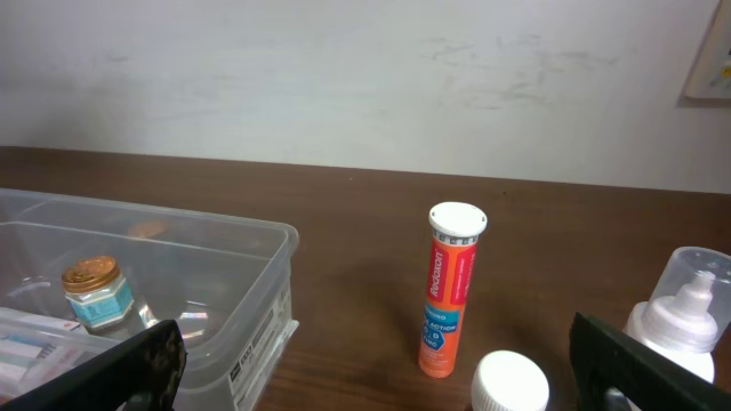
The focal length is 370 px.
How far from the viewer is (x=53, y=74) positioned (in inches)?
25.14

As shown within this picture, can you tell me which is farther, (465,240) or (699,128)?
(699,128)

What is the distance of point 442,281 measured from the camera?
235mm

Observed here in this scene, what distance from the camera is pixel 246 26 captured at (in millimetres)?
548

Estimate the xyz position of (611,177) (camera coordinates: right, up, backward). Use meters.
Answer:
(0.381, 0.041, -0.562)

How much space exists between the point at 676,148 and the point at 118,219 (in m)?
0.702

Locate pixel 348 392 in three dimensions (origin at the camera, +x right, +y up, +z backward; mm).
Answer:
(-10, -137, -269)

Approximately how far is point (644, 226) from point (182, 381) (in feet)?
1.828

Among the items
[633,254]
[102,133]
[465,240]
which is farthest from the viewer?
[102,133]

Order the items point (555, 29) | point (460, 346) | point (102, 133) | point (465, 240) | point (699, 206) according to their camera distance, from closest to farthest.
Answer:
1. point (465, 240)
2. point (460, 346)
3. point (555, 29)
4. point (699, 206)
5. point (102, 133)

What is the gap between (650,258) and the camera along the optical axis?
0.411 metres

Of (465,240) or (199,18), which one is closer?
(465,240)

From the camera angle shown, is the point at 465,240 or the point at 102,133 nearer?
the point at 465,240

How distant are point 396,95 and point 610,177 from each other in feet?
1.148

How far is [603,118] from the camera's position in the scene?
1.720ft

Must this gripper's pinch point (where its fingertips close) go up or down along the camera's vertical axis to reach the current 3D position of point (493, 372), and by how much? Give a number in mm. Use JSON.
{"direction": "down", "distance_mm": 36}

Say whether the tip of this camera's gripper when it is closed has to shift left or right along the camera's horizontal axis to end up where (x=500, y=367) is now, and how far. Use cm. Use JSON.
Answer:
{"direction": "right", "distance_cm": 5.9}

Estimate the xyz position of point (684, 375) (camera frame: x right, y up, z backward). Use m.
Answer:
(0.054, -0.028, -0.061)

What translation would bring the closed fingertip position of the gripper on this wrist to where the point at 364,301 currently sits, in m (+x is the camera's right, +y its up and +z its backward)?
(0.003, -0.058, -0.256)

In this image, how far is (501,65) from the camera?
0.515m

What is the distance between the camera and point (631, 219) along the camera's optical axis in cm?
48.6

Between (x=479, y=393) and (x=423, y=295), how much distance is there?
0.674 feet

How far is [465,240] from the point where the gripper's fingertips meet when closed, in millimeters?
135

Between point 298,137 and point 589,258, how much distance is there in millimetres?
449

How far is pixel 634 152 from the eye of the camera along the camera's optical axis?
539 mm

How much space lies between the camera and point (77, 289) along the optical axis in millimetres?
291

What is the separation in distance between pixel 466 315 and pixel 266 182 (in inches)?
14.65
